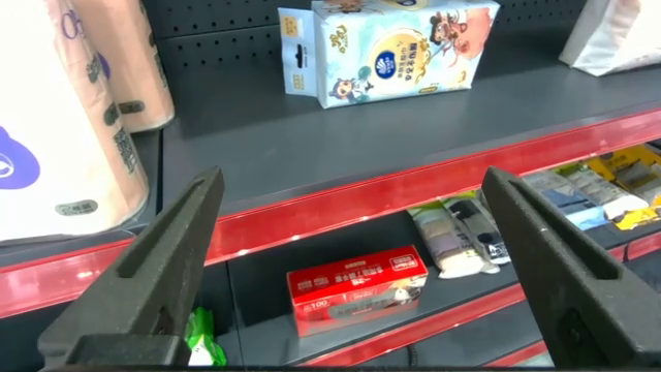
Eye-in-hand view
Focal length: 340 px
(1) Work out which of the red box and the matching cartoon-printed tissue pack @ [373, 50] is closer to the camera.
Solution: The matching cartoon-printed tissue pack
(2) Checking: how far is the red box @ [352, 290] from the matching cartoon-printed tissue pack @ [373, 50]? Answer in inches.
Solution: 14.7 inches
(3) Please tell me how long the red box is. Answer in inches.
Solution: 9.1 inches
